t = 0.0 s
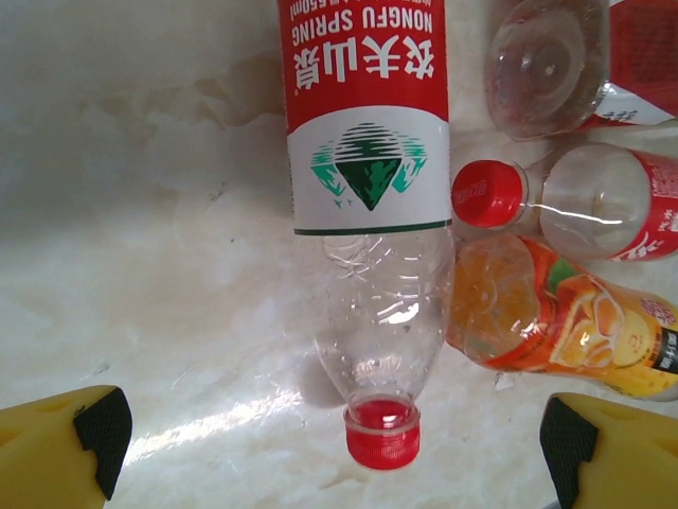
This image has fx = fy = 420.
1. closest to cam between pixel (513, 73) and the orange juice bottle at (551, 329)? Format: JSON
{"result": "orange juice bottle at (551, 329)"}
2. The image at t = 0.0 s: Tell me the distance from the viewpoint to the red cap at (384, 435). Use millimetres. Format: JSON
{"result_mm": 168}
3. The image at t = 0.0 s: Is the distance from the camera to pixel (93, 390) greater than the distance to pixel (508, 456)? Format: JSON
{"result": false}
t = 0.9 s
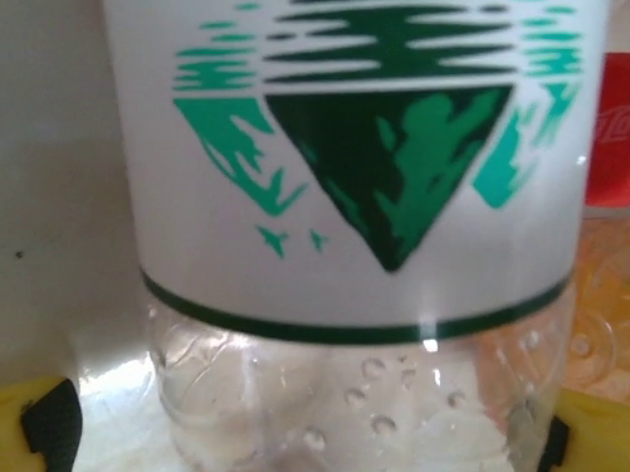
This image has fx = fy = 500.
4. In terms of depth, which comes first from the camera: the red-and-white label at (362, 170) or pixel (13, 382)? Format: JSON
{"result": "red-and-white label at (362, 170)"}
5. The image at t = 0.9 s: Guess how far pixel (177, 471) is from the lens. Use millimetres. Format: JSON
{"result_mm": 112}
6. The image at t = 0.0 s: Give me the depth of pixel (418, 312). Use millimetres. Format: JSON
{"result_mm": 158}
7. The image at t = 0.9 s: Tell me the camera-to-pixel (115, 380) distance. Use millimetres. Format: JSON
{"result_mm": 100}
